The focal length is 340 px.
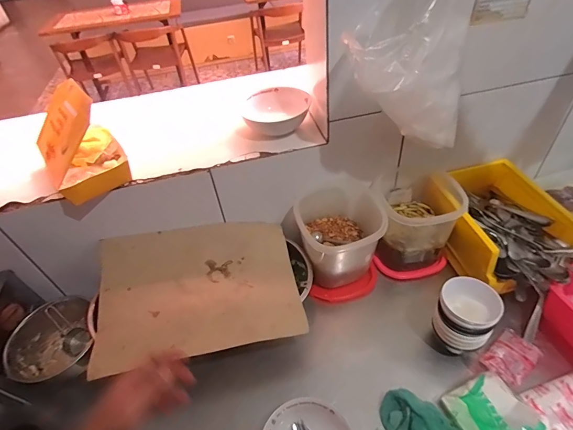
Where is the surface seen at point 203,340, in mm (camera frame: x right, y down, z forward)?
(-148, 223, 611)

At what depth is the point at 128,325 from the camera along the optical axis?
25.33 inches

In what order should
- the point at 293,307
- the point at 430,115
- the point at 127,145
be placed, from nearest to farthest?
the point at 430,115, the point at 293,307, the point at 127,145

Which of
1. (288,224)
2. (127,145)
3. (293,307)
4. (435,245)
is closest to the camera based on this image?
(293,307)

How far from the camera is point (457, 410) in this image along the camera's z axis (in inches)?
21.27

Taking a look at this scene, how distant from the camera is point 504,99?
27.36 inches

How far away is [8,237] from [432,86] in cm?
83.7

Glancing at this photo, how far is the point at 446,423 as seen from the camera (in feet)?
1.812

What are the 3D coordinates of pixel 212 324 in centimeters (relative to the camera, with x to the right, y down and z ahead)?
(-13.4, 19.9, 62.5)

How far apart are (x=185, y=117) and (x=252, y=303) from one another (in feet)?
2.033

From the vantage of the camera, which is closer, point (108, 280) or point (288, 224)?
point (108, 280)

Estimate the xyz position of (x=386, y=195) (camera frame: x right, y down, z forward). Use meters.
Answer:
(0.234, -0.046, 0.800)

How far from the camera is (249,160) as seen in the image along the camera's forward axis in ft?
2.196

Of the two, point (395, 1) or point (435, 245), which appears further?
point (435, 245)

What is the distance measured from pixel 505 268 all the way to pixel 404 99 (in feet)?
1.239

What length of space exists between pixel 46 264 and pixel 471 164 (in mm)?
987

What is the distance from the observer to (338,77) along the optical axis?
0.587m

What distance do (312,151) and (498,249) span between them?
0.397 metres

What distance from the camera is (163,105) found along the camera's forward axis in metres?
0.975

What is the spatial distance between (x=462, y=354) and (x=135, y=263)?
67.0cm

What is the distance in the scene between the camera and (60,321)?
0.746 meters

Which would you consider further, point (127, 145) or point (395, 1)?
point (127, 145)

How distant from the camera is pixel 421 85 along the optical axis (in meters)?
0.520
